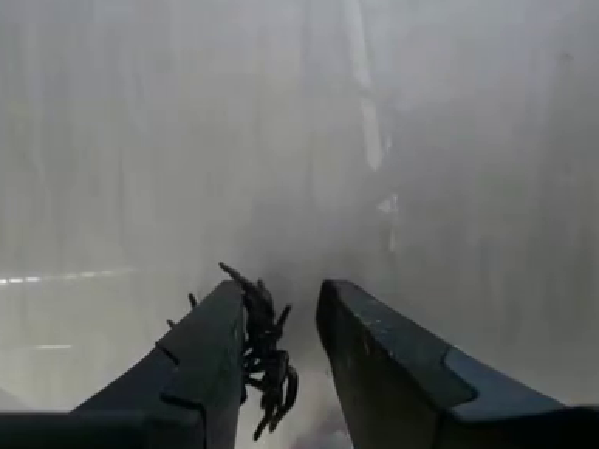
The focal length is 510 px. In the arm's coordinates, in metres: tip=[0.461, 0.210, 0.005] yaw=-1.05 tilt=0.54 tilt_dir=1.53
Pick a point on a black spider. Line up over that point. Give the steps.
Black spider: pixel (263, 355)
Where the gripper would land: (299, 310)
Gap right in the picture ≈ -0.004 m
Gap up in the picture ≈ -0.008 m
Picture right, in the arm's axes = (cos(yaw), sin(yaw)) = (cos(-1.05), sin(-1.05)) = (0.498, -0.867)
Picture up, in the arm's axes = (-sin(yaw), cos(yaw)) = (0.867, 0.498)
Move = gap right × picture right + gap up × picture up = -0.004 × (0.498, -0.867) + (-0.008) × (0.867, 0.498) = (-0.009, -0.001) m
Goal = tip + move = (0.461, 0.210) + (-0.009, -0.001) = (0.452, 0.209) m
Distance to move = √((-0.009)² + (-0.001)²) = 0.009 m
Lined up to begin with (within 0.02 m)? 0.009 < 0.02, so yes
